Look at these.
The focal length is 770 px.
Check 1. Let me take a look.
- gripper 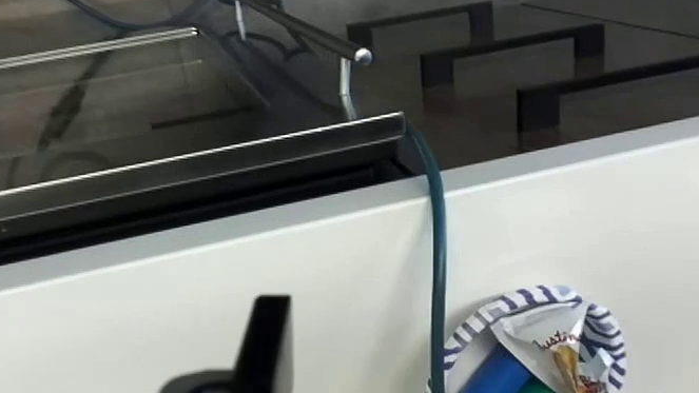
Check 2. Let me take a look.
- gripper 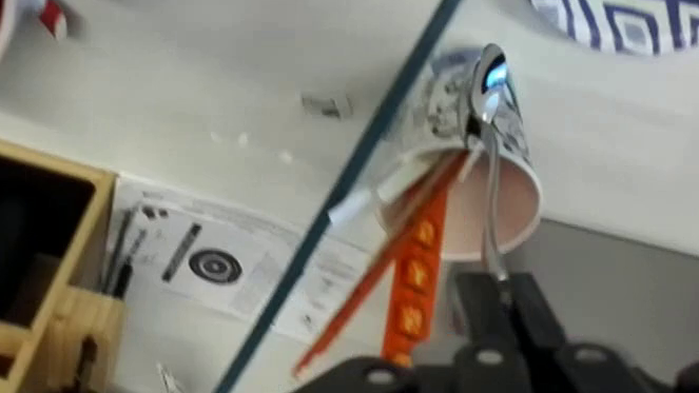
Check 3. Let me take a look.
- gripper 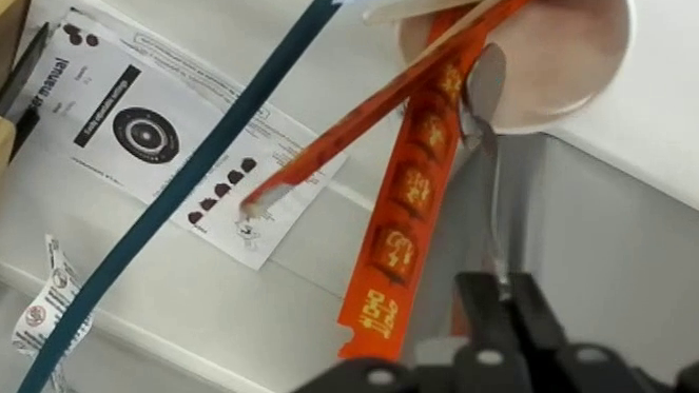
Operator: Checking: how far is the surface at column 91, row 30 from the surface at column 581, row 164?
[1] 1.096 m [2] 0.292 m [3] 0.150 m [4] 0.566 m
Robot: 2
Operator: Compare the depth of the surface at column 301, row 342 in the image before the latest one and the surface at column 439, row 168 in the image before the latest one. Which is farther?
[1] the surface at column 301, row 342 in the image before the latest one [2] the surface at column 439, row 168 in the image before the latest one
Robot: 1
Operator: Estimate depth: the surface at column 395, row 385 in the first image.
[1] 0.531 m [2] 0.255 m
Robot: 1
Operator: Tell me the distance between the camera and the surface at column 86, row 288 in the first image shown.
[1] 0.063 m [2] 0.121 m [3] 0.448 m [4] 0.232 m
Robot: 3
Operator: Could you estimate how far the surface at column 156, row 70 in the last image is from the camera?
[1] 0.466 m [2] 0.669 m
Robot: 1
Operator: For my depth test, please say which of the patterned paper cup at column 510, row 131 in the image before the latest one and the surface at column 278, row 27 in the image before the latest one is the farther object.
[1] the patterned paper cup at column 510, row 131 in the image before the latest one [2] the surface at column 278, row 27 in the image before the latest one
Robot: 2
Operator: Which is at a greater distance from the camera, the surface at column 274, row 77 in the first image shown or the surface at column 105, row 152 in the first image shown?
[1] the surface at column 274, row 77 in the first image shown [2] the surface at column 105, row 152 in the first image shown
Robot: 1
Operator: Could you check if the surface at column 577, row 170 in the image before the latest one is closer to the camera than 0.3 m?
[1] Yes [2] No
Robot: 2
